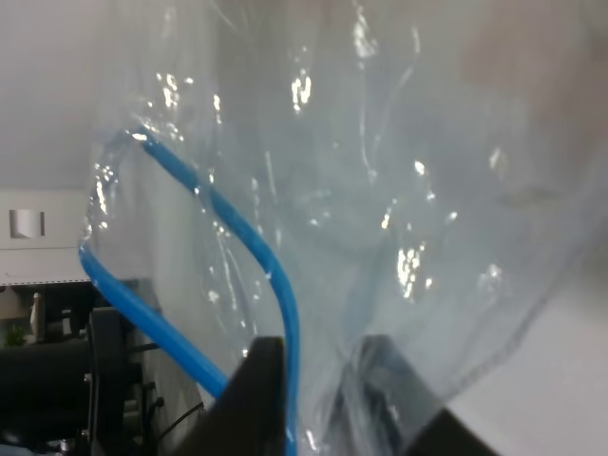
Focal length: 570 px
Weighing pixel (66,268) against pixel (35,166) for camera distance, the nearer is pixel (35,166).
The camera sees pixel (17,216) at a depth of 1.553 meters.
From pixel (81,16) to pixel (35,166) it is 0.274 meters.
